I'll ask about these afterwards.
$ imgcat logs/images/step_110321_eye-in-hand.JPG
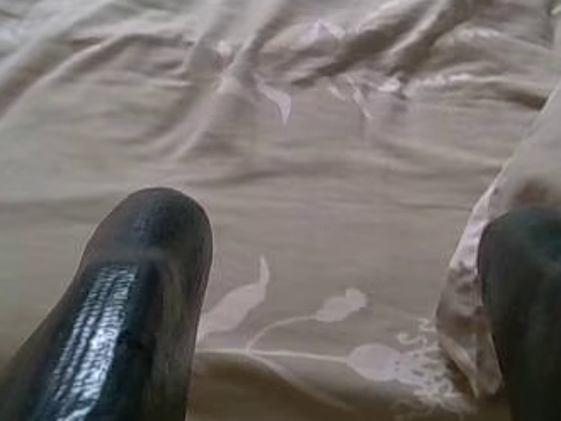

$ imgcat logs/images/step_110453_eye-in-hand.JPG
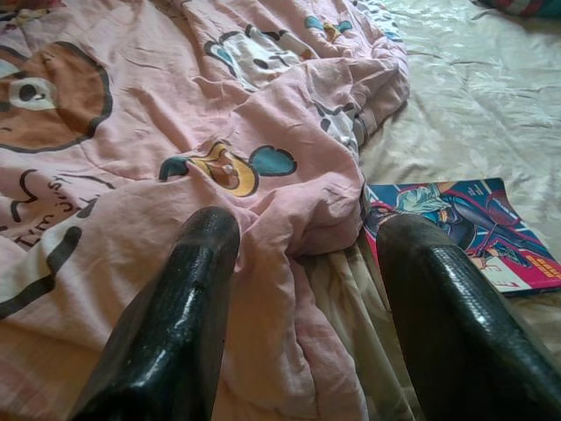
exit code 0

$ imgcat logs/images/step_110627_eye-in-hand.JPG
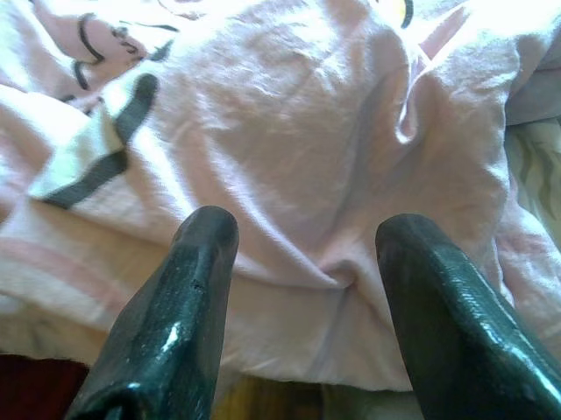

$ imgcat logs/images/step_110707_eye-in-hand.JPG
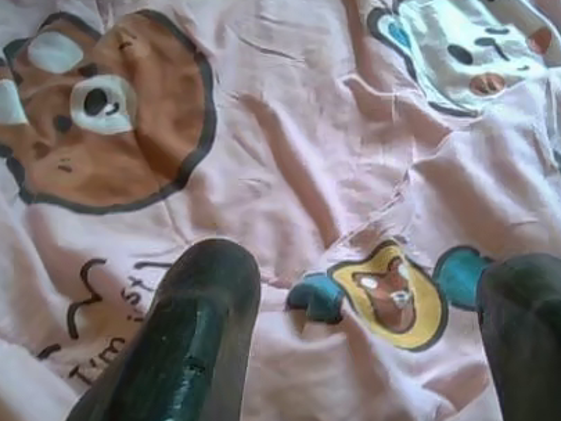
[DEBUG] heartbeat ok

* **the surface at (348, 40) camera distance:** 19.1 inches.
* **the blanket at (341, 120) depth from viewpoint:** 17.1 inches.
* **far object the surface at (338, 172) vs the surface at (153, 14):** The surface at (153, 14).
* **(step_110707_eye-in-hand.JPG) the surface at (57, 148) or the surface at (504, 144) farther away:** The surface at (57, 148).
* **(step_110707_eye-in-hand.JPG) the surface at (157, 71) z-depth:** 17.7 inches.
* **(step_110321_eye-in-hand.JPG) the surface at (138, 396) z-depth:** 2.5 inches.
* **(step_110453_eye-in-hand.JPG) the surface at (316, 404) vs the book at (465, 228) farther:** The book at (465, 228).
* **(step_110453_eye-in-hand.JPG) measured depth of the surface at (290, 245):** 10.7 inches.
